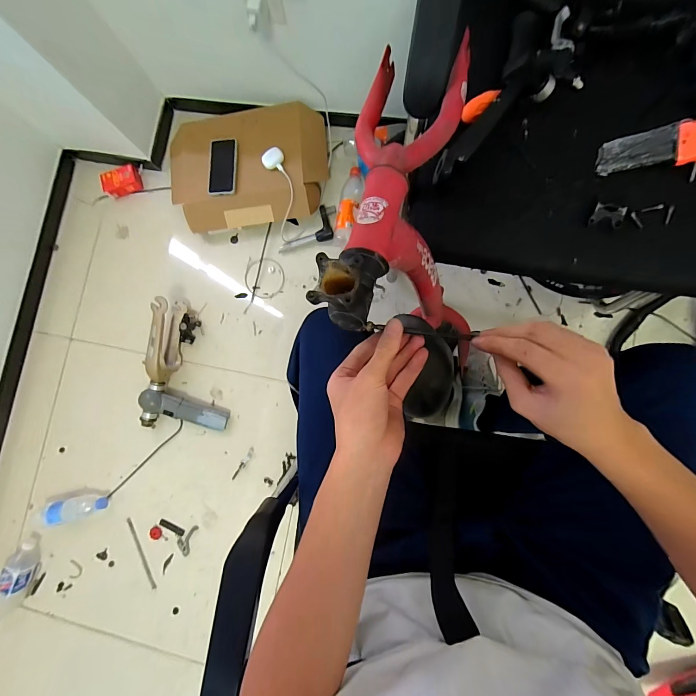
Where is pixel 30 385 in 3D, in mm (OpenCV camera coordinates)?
(-1002, 118, 1084)

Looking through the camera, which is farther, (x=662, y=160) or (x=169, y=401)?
(x=169, y=401)

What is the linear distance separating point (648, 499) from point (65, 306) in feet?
4.565

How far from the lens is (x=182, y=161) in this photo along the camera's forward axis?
999mm

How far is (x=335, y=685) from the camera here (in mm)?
269

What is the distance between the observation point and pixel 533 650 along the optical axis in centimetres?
32.7

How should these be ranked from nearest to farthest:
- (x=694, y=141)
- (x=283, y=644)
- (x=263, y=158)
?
(x=283, y=644) < (x=694, y=141) < (x=263, y=158)

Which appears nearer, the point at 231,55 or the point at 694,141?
the point at 694,141

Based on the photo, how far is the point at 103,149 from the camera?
1153mm

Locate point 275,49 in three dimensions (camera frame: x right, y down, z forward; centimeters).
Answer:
(-17.3, -71.2, 83.6)

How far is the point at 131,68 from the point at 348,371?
1.120 meters

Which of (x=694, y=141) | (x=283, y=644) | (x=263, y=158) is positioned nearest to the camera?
(x=283, y=644)

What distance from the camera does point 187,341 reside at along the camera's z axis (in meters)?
1.022

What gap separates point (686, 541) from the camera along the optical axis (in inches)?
10.52

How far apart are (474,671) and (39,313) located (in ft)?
4.544

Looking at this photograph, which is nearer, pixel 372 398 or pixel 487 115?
pixel 372 398

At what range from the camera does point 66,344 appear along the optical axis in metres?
1.054

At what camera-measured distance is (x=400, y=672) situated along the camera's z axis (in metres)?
0.272

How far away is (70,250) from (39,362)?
0.365m

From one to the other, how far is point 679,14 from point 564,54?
0.188m

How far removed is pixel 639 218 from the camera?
0.500m

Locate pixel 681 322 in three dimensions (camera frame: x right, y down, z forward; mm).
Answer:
(846, -65, 897)

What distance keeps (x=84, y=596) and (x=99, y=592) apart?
0.157ft
